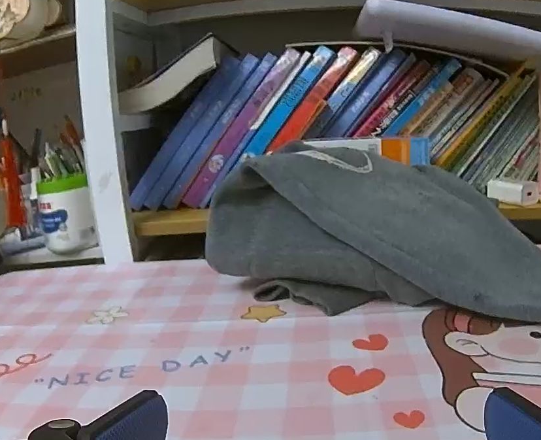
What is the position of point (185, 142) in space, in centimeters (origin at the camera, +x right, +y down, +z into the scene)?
(-10.9, -9.9, 61.5)

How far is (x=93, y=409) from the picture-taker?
10.48 inches

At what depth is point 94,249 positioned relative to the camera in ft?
2.09

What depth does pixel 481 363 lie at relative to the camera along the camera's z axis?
0.27 meters

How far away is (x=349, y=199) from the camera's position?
0.39 meters

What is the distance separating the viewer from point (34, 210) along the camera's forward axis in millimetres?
639

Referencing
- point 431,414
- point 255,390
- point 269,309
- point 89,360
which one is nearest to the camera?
point 431,414

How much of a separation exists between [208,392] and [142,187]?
1.321 ft

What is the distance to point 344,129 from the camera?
1.932ft

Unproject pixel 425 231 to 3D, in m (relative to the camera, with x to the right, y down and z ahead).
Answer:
(0.121, 0.008, 0.370)

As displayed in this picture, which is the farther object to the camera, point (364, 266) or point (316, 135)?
point (316, 135)

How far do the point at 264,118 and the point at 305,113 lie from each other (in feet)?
0.17

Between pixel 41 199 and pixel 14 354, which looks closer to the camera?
pixel 14 354

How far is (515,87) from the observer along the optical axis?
549mm

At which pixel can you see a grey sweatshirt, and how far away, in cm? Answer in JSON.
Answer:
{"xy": [392, 229], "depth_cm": 37.1}

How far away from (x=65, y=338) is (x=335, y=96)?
40.9cm

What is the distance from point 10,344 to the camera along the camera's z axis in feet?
1.20

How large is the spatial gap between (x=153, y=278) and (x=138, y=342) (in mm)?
149

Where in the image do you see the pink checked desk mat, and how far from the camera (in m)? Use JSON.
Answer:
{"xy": [65, 321], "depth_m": 0.404}
